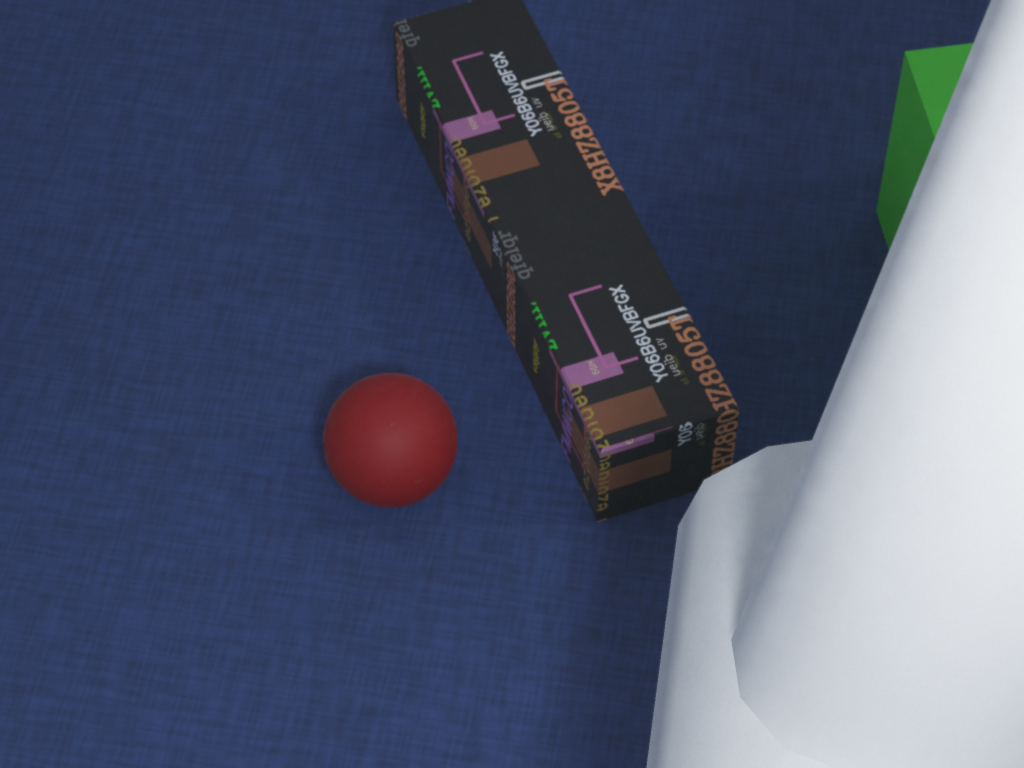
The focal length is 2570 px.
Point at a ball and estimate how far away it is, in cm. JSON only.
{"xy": [390, 440], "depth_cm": 74.0}
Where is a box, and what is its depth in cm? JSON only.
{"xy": [563, 257], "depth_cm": 77.7}
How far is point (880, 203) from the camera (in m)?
0.83
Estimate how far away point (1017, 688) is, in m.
0.45
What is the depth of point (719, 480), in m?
0.55
